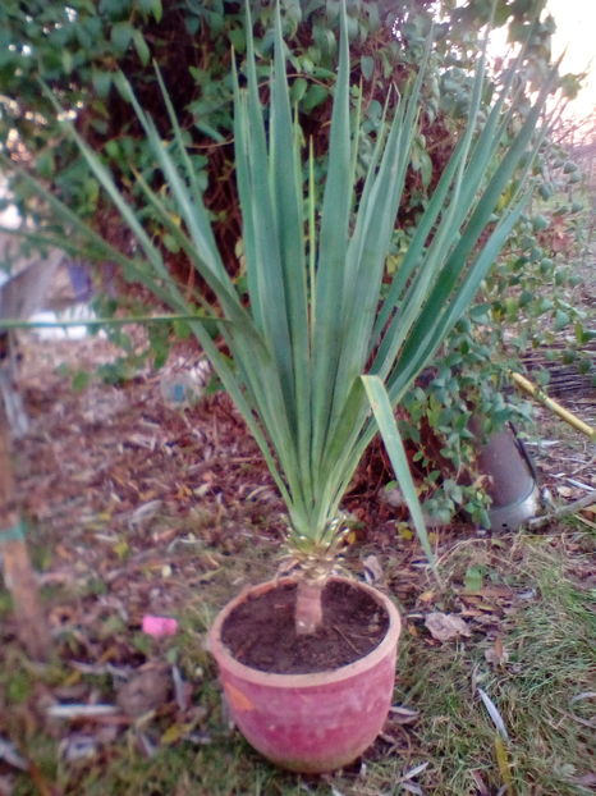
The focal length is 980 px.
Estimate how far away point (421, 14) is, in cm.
201.2
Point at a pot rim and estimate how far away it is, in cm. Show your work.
Pixel: (302, 677)
Endpoints: (207, 646), (399, 634)
Span in pixels = sqrt((399 - 207)**2 + (646 - 634)**2) = 192 px
Real span ~ 29.7 cm
Distance = focal length * real span / span in pixels = 980 * 29.7 / 192 = 151.6 cm
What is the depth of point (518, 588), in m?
2.066
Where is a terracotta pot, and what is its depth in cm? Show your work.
Pixel: (311, 700)
Endpoints: (227, 698), (390, 698)
Span in pixels = 390 - 227 = 163 px
Real span ~ 25.4 cm
Distance = focal length * real span / span in pixels = 980 * 25.4 / 163 = 152.7 cm
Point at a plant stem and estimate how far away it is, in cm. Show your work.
Pixel: (308, 607)
Endpoints: (305, 635), (311, 581)
Span in pixels = sqrt((311 - 305)**2 + (635 - 581)**2) = 54 px
Real span ~ 8.8 cm
Distance = focal length * real span / span in pixels = 980 * 8.8 / 54 = 159.7 cm
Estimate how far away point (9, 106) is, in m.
1.786
